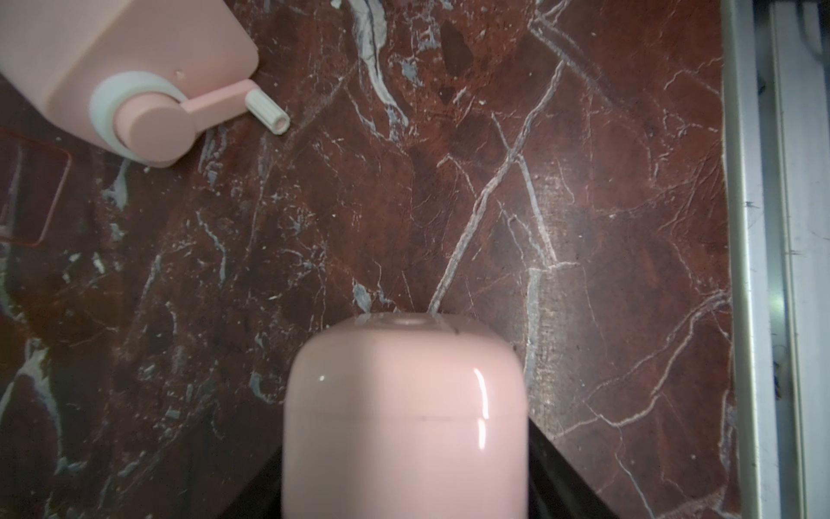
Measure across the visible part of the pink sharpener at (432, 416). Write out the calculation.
Physical span ≈ 5.6 cm
Edges: (284, 416), (527, 416)
Apparent span = 527 − 284 = 243 px
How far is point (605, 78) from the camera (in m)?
0.146
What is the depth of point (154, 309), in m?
0.146
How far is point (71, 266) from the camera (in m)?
0.151
